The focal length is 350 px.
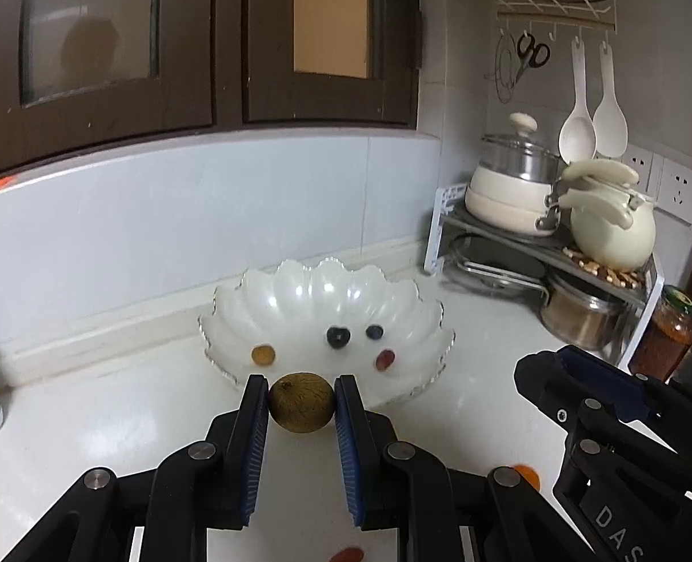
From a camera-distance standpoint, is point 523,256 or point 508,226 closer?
point 508,226

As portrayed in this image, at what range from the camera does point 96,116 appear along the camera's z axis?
0.320 meters

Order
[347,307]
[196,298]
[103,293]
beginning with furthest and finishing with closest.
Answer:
1. [347,307]
2. [196,298]
3. [103,293]

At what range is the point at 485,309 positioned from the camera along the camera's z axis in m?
0.566

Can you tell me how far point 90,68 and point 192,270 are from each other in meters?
0.314

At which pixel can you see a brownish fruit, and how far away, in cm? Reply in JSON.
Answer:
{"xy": [302, 402], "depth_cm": 10.9}

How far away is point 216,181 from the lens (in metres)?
0.399

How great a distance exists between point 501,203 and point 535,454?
364 mm

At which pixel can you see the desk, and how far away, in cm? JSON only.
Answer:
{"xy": [76, 439], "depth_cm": 26.1}

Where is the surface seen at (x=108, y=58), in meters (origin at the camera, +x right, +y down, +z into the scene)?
(-0.287, -0.291, 0.302)

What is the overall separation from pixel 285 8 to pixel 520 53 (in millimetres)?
403

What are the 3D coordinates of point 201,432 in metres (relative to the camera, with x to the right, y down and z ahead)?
(-0.142, 0.152, 0.308)

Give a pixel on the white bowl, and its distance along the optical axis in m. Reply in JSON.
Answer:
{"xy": [419, 318], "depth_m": 0.439}

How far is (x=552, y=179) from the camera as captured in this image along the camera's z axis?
479mm

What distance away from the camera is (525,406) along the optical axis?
0.370 m

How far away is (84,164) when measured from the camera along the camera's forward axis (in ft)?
0.966

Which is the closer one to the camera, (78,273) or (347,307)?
(78,273)

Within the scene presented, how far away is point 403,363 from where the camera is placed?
1.332 ft

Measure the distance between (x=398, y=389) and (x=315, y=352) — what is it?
116mm

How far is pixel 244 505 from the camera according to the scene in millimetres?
59
